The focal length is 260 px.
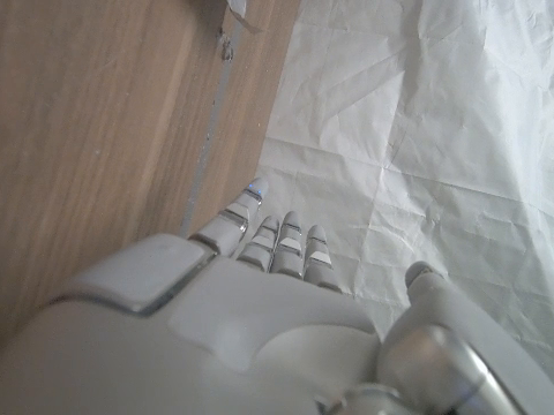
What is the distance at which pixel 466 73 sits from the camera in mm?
446

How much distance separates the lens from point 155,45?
0.17m

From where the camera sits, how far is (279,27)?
44.6 cm

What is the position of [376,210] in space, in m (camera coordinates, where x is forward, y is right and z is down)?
(0.488, 0.200, 0.006)

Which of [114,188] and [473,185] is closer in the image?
[114,188]

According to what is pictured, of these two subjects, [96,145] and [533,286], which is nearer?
[96,145]

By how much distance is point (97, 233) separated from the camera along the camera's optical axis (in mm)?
160

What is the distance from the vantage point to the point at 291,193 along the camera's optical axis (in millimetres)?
515

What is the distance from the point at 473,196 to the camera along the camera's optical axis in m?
0.45

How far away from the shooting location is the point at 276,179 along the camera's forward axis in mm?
521

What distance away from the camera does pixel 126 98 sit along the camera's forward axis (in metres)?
0.16

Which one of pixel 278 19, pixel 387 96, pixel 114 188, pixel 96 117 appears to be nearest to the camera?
pixel 96 117

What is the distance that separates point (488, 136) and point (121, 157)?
0.56m

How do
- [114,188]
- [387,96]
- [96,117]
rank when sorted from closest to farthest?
[96,117], [114,188], [387,96]

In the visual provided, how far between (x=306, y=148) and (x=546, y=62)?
518mm

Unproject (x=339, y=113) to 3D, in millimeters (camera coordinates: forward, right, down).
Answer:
(506, 128, -173)

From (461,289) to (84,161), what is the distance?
593 millimetres

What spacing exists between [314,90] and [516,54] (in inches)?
15.95

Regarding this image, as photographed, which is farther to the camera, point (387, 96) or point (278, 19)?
point (387, 96)

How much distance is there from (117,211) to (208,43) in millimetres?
148

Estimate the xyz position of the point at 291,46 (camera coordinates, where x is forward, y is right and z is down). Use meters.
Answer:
(0.543, 0.034, -0.308)

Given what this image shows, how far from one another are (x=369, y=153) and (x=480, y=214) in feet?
0.78

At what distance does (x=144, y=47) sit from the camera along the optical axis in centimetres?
16.1
